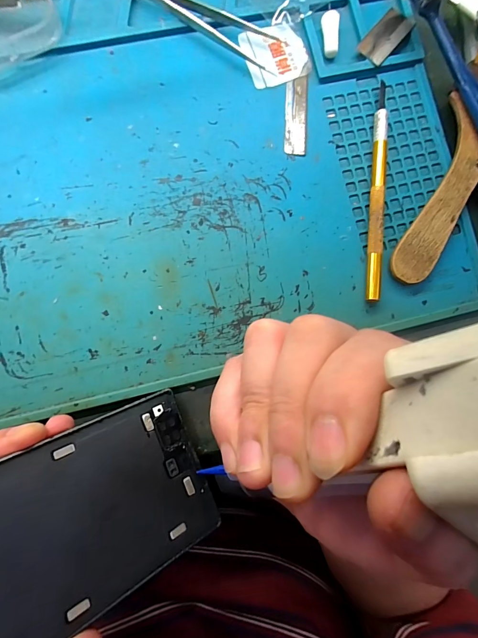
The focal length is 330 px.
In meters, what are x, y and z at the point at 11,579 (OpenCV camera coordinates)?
(-0.089, 0.102, 0.128)

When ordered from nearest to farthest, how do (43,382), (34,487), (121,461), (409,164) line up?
(34,487) < (121,461) < (43,382) < (409,164)

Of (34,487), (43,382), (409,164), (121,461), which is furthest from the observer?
(409,164)

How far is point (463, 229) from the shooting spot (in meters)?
0.200

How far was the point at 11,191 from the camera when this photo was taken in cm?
18.7

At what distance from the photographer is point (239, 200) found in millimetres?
195

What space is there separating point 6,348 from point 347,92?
0.253 m

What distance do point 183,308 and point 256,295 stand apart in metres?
0.043

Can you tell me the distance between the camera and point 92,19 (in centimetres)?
19.4

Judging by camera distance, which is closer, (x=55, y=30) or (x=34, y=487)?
(x=34, y=487)

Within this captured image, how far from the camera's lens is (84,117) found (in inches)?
7.56

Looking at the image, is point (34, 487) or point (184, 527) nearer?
point (34, 487)

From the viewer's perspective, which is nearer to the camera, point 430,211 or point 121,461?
point 121,461

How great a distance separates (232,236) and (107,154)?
0.088m

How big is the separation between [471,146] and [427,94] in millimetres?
47

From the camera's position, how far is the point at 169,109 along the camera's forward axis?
0.643 ft

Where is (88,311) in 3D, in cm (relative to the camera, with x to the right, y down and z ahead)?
(-8.6, -0.4, 18.5)

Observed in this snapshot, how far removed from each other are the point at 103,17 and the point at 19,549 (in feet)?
0.919

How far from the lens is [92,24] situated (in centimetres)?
19.4

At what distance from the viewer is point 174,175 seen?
0.635ft

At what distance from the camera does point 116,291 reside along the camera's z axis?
0.187m

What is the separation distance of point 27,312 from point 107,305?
1.74 inches

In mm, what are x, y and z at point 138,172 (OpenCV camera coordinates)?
(-59, -86, 192)
